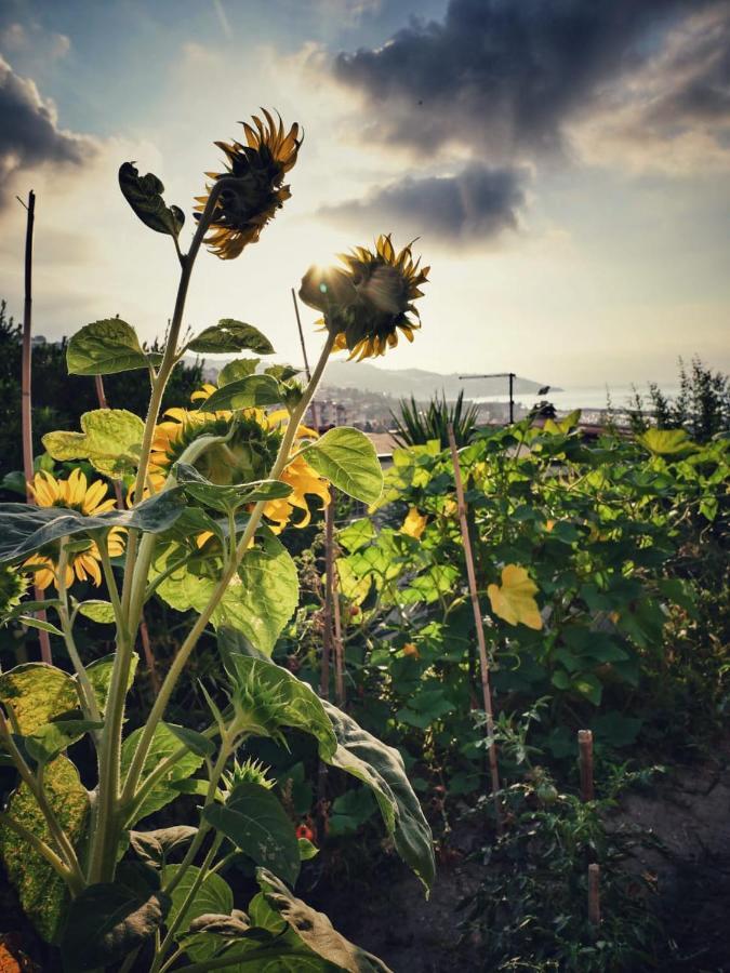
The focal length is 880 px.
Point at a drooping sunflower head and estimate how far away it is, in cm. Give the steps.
Location: (251, 184)
Opposite edges: (219, 256), (280, 118)
Size in pixels = sqrt((280 - 219)**2 + (256 - 118)**2) = 151 px
Actual size ~ 23.2 cm
Distance = focal length * actual size / size in pixels = 880 * 23.2 / 151 = 135.2 cm
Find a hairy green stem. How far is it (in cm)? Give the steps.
Location: (127, 623)
Opposite edges: (94, 877), (224, 180)
Size in pixels = sqrt((224 - 94)**2 + (877 - 180)**2) = 709 px
Actual size ~ 106.2 cm
Distance = focal length * actual size / size in pixels = 880 * 106.2 / 709 = 131.8 cm
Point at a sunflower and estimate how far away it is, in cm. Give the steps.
Location: (239, 454)
Opposite edges: (159, 424), (328, 491)
Size in pixels = sqrt((328 - 159)**2 + (491 - 424)**2) = 182 px
Actual size ~ 31.0 cm
Distance = focal length * actual size / size in pixels = 880 * 31.0 / 182 = 149.9 cm
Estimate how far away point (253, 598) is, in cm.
149.7
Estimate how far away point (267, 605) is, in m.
1.496
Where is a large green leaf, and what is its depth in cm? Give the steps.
Location: (385, 789)
Opposite edges: (324, 701), (435, 874)
Size in pixels = sqrt((435 - 324)**2 + (874 - 701)**2) = 206 px
Actual size ~ 31.7 cm
Distance = focal length * actual size / size in pixels = 880 * 31.7 / 206 = 135.4 cm
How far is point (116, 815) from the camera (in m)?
1.347
